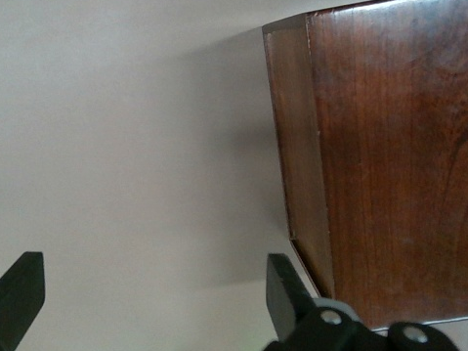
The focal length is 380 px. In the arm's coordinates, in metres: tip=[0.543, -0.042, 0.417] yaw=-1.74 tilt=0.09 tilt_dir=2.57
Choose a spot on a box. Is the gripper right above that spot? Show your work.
Box: at (391, 156)
Spot straight below the gripper: (182, 123)
Gap right in the picture ≈ 0.208 m
Gap up in the picture ≈ -0.003 m
Picture right, in the arm's axes = (cos(yaw), sin(yaw)) = (cos(-1.74), sin(-1.74)) = (-0.168, -0.986)
Picture up, in the arm's axes = (-sin(yaw), cos(yaw)) = (0.986, -0.168)
Move = gap right × picture right + gap up × picture up = 0.208 × (-0.168, -0.986) + (-0.003) × (0.986, -0.168) = (-0.038, -0.205) m
Goal = tip + move = (0.543, -0.042) + (-0.038, -0.205) = (0.505, -0.247) m
Length of the move = √((-0.038)² + (-0.205)²) = 0.208 m
Lined up (within 0.02 m)? 0.208 ≥ 0.02, so no
